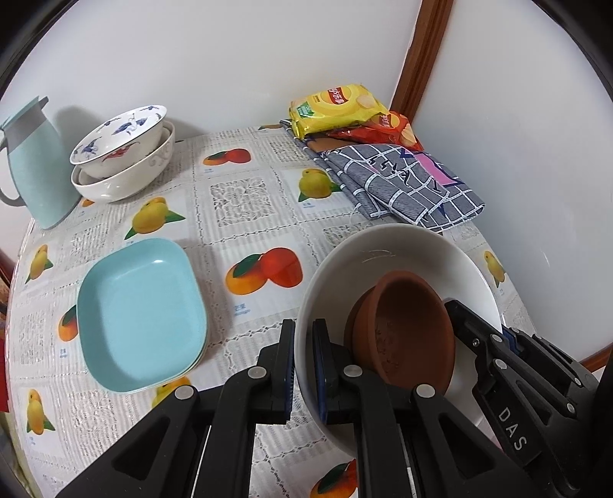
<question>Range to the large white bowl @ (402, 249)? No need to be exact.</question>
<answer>13 cm</answer>
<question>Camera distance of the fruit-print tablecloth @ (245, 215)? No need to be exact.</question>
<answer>30 cm</answer>
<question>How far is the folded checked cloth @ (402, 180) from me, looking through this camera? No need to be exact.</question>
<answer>35 cm</answer>
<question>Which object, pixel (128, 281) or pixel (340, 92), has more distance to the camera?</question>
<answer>Pixel (340, 92)</answer>
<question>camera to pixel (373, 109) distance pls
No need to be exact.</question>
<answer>35 cm</answer>
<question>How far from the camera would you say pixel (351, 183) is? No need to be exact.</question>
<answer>32 cm</answer>
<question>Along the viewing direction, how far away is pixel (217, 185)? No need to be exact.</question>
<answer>32 cm</answer>
